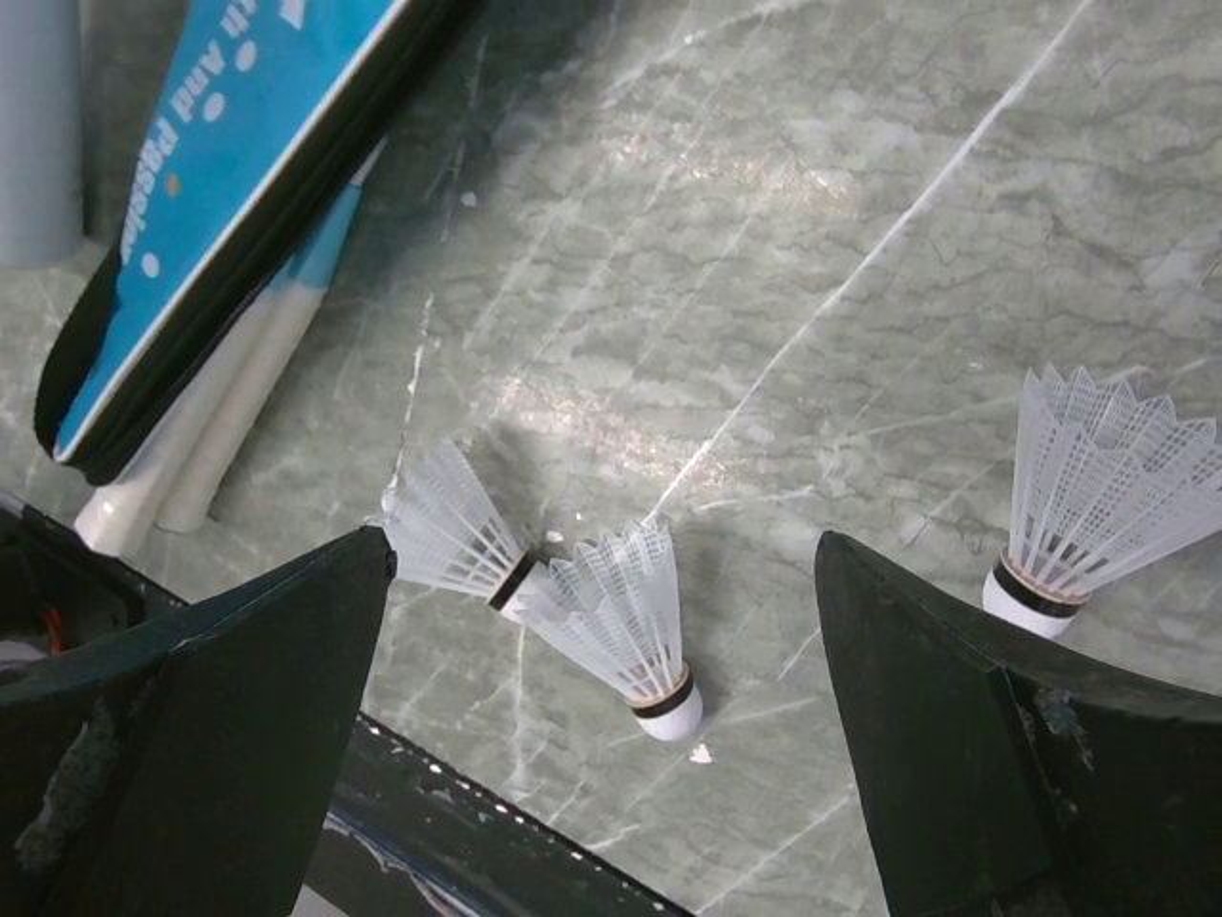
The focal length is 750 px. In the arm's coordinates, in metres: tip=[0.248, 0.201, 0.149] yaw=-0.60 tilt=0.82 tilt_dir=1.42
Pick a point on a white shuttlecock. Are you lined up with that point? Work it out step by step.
White shuttlecock: at (451, 539)
Going straight down, the gripper lands at: (775, 453)
Error right in the image ~ -0.114 m
Error up in the image ~ -0.035 m
Image right, in the arm's axes = (cos(yaw), sin(yaw)) = (cos(-0.60), sin(-0.60)) = (0.825, -0.565)
Image up, in the arm's axes = (-sin(yaw), cos(yaw)) = (0.565, 0.825)
Move = error right * image right + error up * image up = -0.114 * (0.825, -0.565) + (-0.035) * (0.565, 0.825) = (-0.114, 0.036) m
Goal = tip + move = (0.248, 0.201) + (-0.114, 0.036) = (0.134, 0.237) m
Length of the move = sqrt((-0.114)**2 + 0.036**2) = 0.120 m
Lined up (within 0.02 m)? 0.120 >= 0.02, so no
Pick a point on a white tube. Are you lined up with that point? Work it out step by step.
White tube: at (111, 524)
Going straight down, the gripper lands at: (775, 453)
Error right in the image ~ -0.297 m
Error up in the image ~ -0.043 m
Image right, in the arm's axes = (cos(yaw), sin(yaw)) = (cos(-0.60), sin(-0.60)) = (0.825, -0.565)
Image up, in the arm's axes = (-sin(yaw), cos(yaw)) = (0.565, 0.825)
Move = error right * image right + error up * image up = -0.297 * (0.825, -0.565) + (-0.043) * (0.565, 0.825) = (-0.269, 0.132) m
Goal = tip + move = (0.248, 0.201) + (-0.269, 0.132) = (-0.021, 0.333) m
Length of the move = sqrt((-0.269)**2 + 0.132**2) = 0.300 m
Lined up (within 0.02 m)? 0.300 >= 0.02, so no
